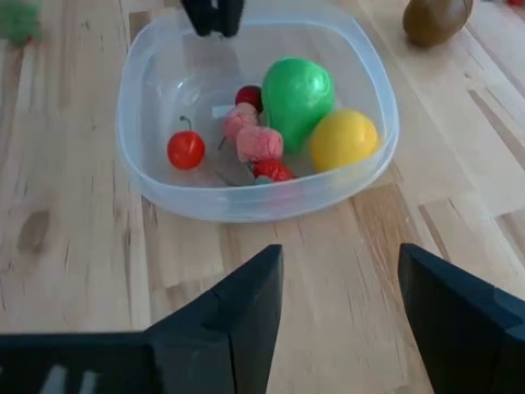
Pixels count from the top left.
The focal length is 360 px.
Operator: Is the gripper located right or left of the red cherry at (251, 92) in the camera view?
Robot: right
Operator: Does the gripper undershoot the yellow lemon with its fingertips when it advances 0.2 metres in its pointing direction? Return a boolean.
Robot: False
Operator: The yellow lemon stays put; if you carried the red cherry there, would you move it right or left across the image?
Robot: right
